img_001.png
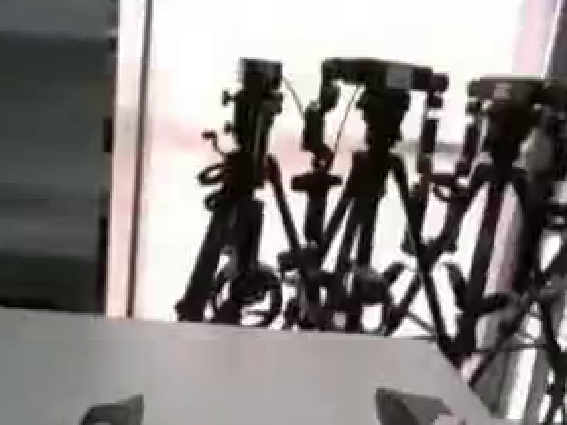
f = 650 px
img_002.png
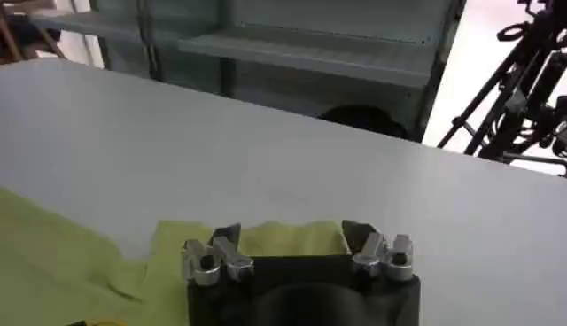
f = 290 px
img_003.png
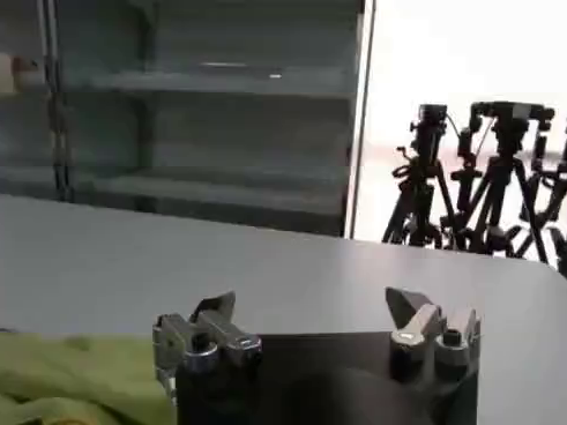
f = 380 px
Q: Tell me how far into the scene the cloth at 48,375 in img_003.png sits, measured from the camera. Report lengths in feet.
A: about 1.0 feet
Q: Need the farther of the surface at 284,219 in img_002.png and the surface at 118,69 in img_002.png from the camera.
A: the surface at 118,69 in img_002.png
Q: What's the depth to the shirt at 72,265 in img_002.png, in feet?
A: about 0.7 feet
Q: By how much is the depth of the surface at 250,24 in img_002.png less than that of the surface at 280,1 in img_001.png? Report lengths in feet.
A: 1.0 feet
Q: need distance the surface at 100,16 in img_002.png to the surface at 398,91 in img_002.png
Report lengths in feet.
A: about 5.0 feet
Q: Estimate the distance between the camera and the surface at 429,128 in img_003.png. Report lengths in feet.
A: about 3.9 feet
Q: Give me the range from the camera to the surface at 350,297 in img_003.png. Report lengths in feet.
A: about 1.5 feet
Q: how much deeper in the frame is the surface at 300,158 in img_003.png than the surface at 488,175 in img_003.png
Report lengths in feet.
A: about 1.1 feet
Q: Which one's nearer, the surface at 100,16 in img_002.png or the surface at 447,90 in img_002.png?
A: the surface at 447,90 in img_002.png
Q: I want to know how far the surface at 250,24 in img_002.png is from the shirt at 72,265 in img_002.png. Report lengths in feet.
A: about 4.4 feet
